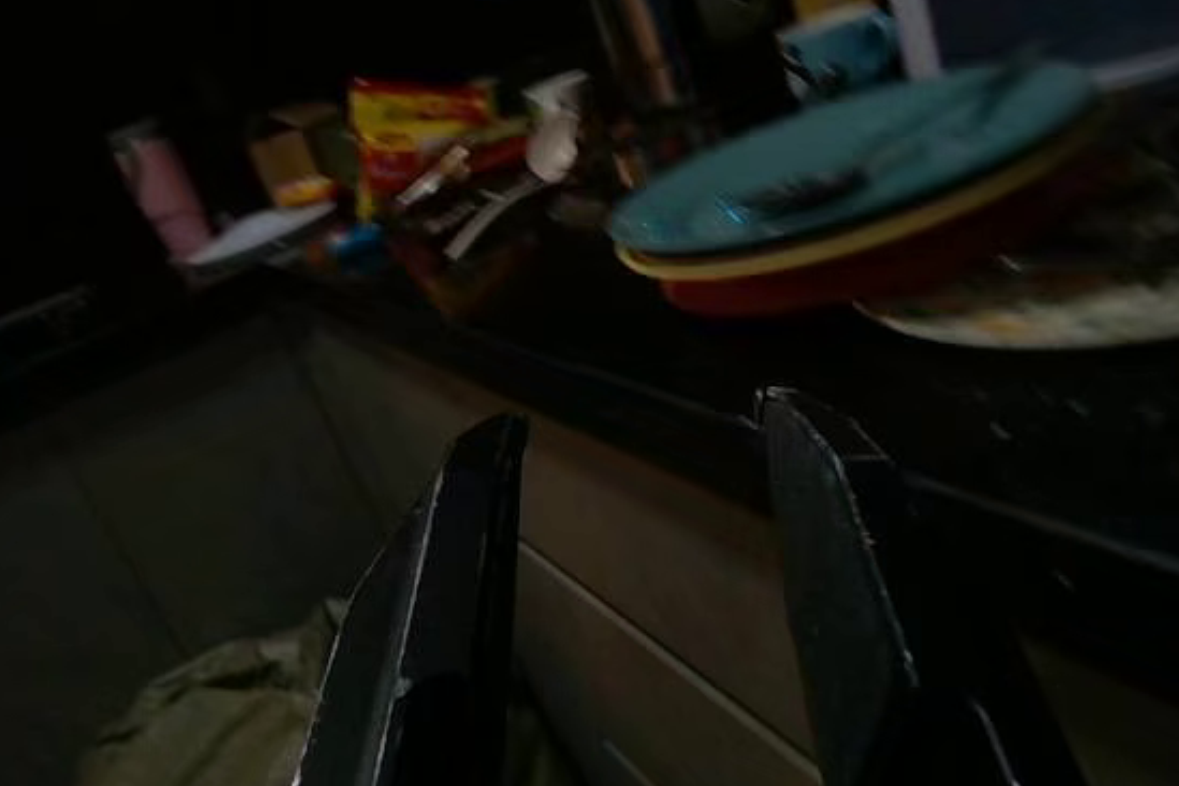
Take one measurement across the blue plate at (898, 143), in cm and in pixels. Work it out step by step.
Actual size ≈ 20.0 cm
Endpoints: (617, 241), (1090, 77)
Apparent size = √((1090 − 617)² + (241 − 77)²) = 501 px
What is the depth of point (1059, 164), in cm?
32.2
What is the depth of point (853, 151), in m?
0.432
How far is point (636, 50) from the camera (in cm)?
79.8
